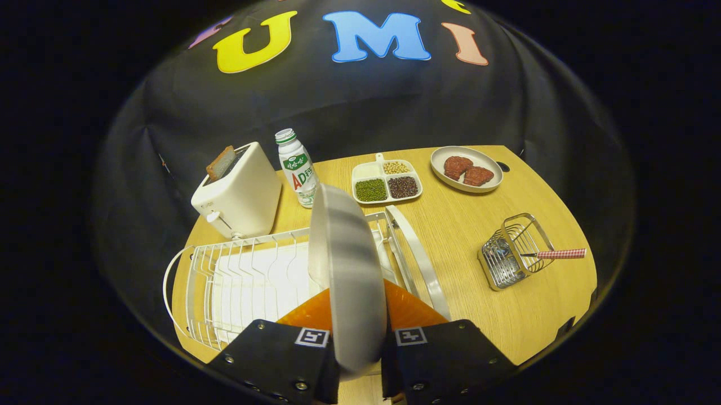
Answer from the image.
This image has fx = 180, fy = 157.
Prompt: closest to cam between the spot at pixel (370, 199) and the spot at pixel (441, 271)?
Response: spot at pixel (441, 271)

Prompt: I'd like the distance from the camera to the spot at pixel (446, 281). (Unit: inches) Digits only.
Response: 9.5

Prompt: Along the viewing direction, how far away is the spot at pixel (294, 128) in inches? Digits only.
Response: 21.5

